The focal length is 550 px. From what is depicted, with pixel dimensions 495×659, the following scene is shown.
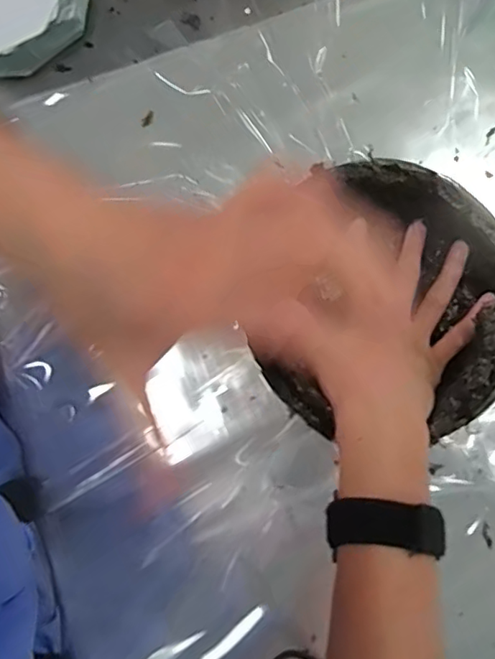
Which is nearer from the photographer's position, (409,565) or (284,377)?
(409,565)

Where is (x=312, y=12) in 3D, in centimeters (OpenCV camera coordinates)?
(6.7, -33.2, 52.3)

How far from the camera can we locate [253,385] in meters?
0.492

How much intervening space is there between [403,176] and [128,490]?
336mm

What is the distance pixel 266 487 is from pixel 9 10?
49.8 centimetres

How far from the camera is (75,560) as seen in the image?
48.5 centimetres

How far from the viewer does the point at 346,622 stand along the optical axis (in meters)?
0.282

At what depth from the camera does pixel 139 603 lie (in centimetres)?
48.6

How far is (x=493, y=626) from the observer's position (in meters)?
0.420

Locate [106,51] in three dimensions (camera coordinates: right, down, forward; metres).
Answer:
(-0.145, -0.288, 0.542)

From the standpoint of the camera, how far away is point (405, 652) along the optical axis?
0.273m

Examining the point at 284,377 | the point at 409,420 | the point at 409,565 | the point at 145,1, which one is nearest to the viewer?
the point at 409,565

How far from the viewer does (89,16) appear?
0.553m

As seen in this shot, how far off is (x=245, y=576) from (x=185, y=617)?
0.053 meters

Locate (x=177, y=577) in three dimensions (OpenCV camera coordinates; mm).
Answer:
(-51, 190, 490)

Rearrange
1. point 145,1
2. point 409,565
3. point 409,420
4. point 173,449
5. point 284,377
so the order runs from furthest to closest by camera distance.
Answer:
point 145,1
point 173,449
point 284,377
point 409,420
point 409,565

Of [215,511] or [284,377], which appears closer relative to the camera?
[284,377]

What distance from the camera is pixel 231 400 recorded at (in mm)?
494

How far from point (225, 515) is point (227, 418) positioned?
0.076 m

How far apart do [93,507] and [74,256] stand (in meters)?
0.318

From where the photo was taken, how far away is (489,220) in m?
0.378

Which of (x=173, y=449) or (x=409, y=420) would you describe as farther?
(x=173, y=449)

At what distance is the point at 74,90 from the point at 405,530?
499mm
